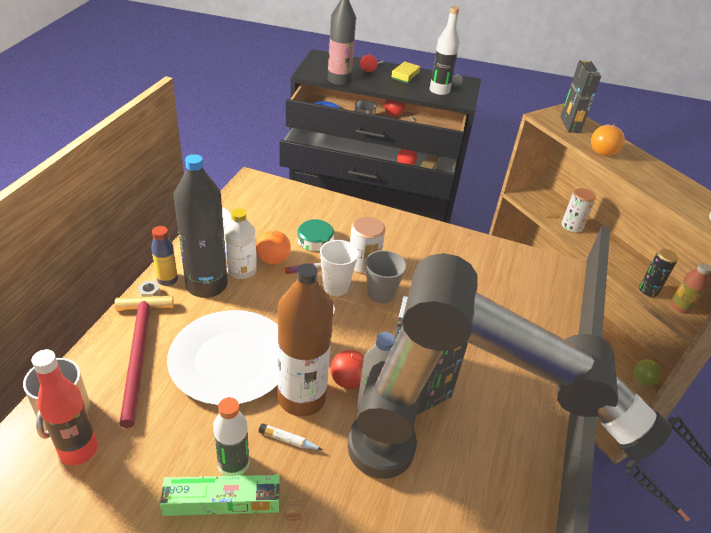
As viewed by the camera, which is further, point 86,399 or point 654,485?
point 86,399

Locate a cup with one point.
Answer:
(338, 273)

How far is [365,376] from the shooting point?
1.057 metres

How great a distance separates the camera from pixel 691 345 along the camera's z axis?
1.579 metres

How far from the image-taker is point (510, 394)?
118.4 cm

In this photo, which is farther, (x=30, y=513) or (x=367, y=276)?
(x=367, y=276)

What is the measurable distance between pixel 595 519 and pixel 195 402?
1.287 m

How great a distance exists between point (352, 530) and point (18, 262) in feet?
2.785

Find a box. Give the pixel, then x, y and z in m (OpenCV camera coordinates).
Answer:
[219,495], at (-0.206, 0.347, 0.949)

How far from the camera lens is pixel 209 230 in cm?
119.8

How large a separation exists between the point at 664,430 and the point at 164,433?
0.797 m

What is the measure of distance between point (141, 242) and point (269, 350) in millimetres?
668

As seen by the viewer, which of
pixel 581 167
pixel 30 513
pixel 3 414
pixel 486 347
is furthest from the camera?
pixel 581 167

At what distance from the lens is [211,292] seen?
51.29 inches

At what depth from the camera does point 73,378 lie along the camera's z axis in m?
1.077

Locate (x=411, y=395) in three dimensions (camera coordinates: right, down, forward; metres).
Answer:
(0.083, 0.190, 0.920)

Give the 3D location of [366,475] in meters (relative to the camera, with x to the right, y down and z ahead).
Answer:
(0.018, 0.346, 1.034)

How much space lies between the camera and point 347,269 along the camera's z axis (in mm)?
1288

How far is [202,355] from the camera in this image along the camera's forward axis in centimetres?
118.8

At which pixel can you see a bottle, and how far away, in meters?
(63,411), 0.917 meters
